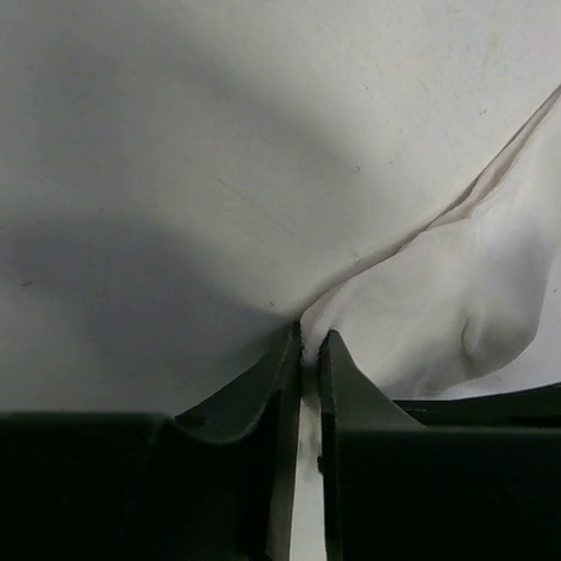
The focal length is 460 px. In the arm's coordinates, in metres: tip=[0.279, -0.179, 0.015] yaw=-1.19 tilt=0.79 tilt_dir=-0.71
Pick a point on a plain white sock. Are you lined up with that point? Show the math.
Plain white sock: pixel (520, 269)
Spot straight below the gripper: (313, 337)
Gap right in the image ≈ 0.123 m
Gap up in the image ≈ -0.016 m (as if seen from straight overhead; perspective puts the point's pixel above the landing spot)
Image right, in the arm's axes = (cos(yaw), sin(yaw)) = (cos(-1.19), sin(-1.19)) = (0.372, -0.928)
Image up, in the arm's axes = (-sin(yaw), cos(yaw)) = (0.928, 0.372)
Move = gap right · image right + gap up · image up = 0.123 · (0.372, -0.928) + (-0.016) · (0.928, 0.372) = (0.031, -0.120) m
New position = tip + move = (0.279, -0.179) + (0.031, -0.120) = (0.310, -0.299) m
Distance to move = √(0.031² + (-0.120)²) = 0.124 m
Lined up (within 0.02 m)? 0.124 ≥ 0.02, so no
